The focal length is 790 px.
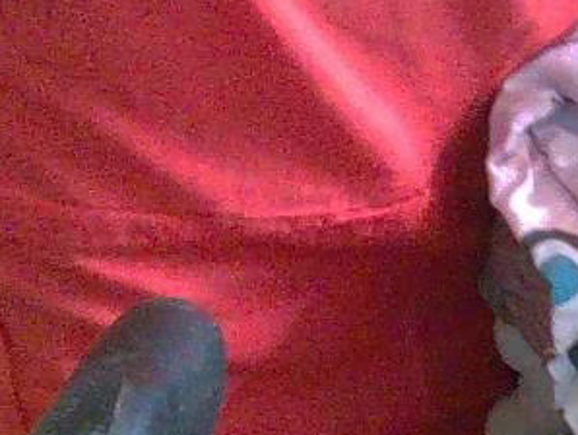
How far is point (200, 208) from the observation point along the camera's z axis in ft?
1.151

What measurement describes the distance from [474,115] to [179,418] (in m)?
0.387

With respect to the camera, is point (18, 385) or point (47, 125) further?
point (18, 385)

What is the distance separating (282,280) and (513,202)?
132mm

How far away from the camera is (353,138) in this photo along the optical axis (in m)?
0.362

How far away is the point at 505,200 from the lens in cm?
42.3

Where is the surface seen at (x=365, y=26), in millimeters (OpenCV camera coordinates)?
(31, -77, 326)

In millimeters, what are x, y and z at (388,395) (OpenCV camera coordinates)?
(70, 126, 539)

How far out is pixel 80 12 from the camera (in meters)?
0.270

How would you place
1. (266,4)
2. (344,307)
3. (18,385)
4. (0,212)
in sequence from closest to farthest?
(266,4) → (0,212) → (18,385) → (344,307)

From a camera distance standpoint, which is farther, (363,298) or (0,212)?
(363,298)

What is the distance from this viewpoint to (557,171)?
0.428 m

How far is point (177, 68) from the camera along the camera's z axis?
29.5 cm

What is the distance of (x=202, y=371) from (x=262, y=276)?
1.048 ft

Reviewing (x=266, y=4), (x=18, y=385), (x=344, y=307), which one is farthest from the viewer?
(x=344, y=307)

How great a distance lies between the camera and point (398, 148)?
1.282 ft

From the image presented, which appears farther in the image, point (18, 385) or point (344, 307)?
point (344, 307)

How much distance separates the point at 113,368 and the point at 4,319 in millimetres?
314

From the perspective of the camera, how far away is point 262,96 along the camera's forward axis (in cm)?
31.9

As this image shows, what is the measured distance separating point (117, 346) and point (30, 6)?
20.9 centimetres

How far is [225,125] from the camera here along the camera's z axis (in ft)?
1.061

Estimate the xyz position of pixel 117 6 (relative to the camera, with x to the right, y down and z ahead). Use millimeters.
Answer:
(-56, -68, 271)
